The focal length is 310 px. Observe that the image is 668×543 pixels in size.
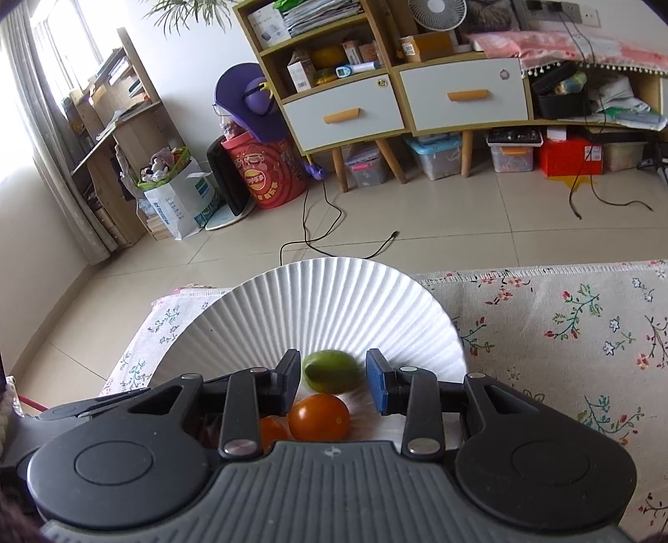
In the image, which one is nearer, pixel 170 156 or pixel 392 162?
pixel 392 162

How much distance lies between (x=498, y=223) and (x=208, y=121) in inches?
50.90

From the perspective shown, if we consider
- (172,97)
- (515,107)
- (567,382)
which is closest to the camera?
(567,382)

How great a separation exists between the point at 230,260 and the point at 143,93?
114.6cm

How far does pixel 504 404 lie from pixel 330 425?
89 millimetres

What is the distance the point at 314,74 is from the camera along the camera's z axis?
0.824 m

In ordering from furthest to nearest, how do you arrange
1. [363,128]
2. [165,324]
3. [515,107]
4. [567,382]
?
[363,128]
[515,107]
[165,324]
[567,382]

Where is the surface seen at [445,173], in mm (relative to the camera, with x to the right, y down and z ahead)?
(375, -361, 929)

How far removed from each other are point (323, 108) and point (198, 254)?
0.757 metres

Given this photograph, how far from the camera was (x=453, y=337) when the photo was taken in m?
0.132

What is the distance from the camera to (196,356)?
207 mm

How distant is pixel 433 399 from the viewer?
3.13 inches

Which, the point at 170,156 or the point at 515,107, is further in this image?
the point at 170,156

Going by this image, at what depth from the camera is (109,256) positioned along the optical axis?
1.678 meters

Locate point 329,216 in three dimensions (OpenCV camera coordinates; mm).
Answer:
(-7, -218, 1002)

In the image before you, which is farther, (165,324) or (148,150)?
(148,150)

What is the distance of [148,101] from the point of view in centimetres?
118.3

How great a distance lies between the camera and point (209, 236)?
127.7cm

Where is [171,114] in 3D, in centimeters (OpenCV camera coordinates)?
(-82.0, -86.7, 126.7)

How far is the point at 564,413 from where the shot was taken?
0.117m

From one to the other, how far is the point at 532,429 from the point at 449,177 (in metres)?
1.018

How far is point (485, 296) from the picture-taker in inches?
7.29

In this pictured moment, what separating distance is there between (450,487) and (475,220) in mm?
818
